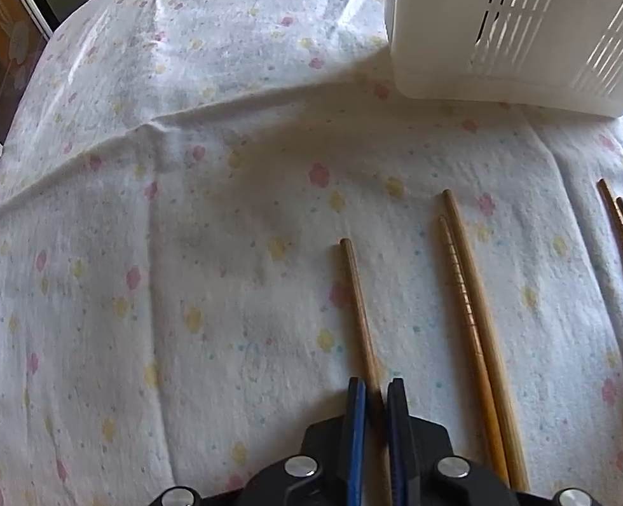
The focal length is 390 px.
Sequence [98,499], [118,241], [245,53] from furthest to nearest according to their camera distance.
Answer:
[245,53] → [118,241] → [98,499]

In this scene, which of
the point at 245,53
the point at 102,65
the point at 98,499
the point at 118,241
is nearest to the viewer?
the point at 98,499

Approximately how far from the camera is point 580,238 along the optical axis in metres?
0.134

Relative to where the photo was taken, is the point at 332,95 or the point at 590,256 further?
the point at 332,95

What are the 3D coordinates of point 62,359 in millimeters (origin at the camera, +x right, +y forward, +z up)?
(-110, 141, -41)

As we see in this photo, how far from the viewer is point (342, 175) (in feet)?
0.508

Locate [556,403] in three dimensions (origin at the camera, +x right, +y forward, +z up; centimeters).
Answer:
(8.7, 11.2, -5.3)

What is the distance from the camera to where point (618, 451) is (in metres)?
0.100

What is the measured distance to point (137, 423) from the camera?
0.419ft

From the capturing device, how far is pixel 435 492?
0.218 ft

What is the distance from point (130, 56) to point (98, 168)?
0.295 ft

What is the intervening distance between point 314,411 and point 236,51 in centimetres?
18.4

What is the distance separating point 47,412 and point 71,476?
3.0cm

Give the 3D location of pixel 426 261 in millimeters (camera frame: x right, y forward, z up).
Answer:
(42, 138, -3)

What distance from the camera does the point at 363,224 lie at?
146 millimetres

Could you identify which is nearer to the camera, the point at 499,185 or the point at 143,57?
the point at 499,185

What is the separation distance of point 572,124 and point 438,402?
149 millimetres

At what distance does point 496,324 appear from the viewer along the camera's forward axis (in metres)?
0.126

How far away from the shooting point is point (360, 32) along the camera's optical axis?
0.190 metres

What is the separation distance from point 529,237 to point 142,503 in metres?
0.183

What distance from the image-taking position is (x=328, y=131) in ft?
0.537

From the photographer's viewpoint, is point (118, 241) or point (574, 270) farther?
point (118, 241)

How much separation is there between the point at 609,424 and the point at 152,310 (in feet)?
0.599
